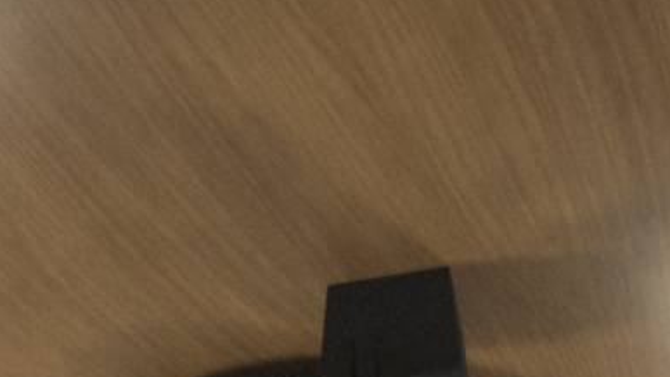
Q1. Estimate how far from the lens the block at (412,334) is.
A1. Roughly 17.0 cm.

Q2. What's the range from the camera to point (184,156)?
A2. Roughly 16.9 cm.

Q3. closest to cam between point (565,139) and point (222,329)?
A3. Point (565,139).

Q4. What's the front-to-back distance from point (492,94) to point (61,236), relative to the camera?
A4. Roughly 4.8 cm.

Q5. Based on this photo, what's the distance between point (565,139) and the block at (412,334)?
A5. Roughly 7.9 cm.

